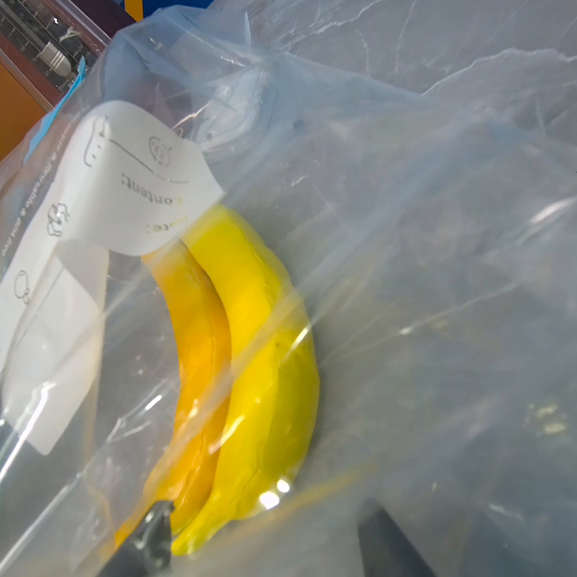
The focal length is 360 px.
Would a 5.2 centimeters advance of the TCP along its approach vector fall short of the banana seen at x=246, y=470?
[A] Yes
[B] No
[B]
